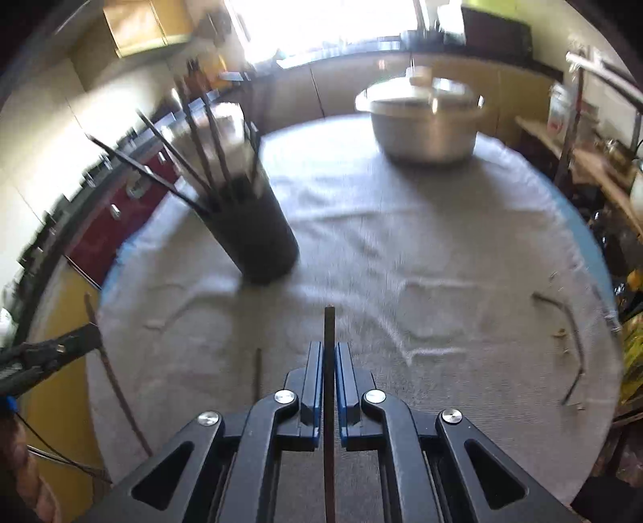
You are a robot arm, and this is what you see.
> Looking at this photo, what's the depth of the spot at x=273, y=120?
93.7 centimeters
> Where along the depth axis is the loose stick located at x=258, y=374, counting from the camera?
20.9 centimeters
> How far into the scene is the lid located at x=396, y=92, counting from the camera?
26.9 centimeters
